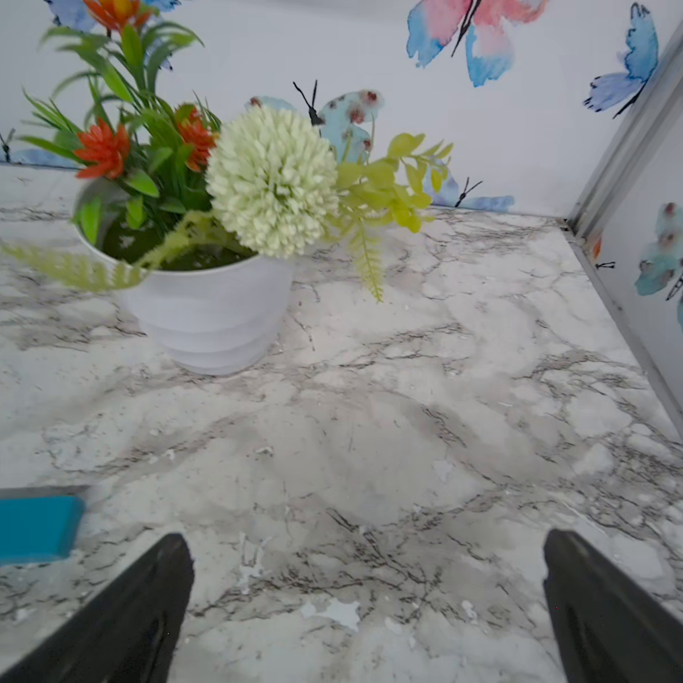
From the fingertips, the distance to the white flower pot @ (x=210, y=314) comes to 16.9 cm.
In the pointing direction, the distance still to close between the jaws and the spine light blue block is 7.7 cm.
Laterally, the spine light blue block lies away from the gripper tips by 18.5 cm left.
